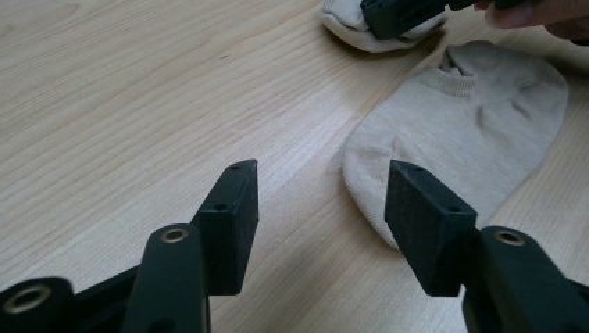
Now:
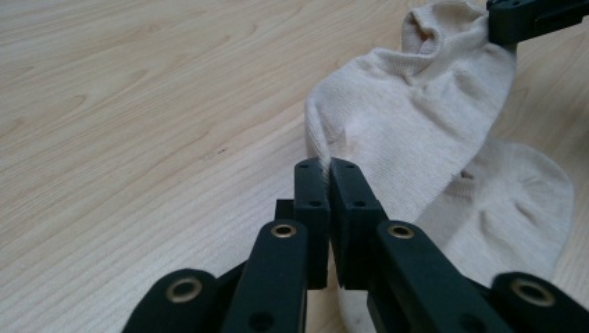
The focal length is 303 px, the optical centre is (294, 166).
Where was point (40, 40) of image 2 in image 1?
out of view
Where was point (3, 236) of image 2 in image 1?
[11, 128]
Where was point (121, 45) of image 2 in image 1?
out of view
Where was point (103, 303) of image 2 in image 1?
[116, 183]
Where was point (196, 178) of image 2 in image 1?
[199, 80]
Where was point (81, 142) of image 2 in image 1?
[79, 47]
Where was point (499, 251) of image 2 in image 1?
[494, 141]
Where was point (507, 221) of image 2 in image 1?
[503, 115]
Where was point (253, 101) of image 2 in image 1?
[253, 13]
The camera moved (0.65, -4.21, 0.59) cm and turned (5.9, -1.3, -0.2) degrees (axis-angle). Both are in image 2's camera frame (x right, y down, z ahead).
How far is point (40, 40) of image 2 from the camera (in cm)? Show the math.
Match in image 1: out of view, so can't triangulate
Estimated depth ≈ 27.2 cm
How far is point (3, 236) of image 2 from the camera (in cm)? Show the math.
Match in image 1: (11, 128)
Lens distortion: small
With the camera's turn undone = (11, 128) rotated by (-5.9, 1.3, 0.2) degrees = (26, 159)
Parallax in y = 159 - 236 = -77 px
Pixels from centre = 159 - 166 = -7 px
Depth = (focal length × move down - pixels from centre × move ahead) / parallax = (303 × (-4.21) - (-7) × 0.59) / (-77) = (-1275.63 - (-4.13)) / (-77) = -1271.5 / (-77) = 16.5 cm
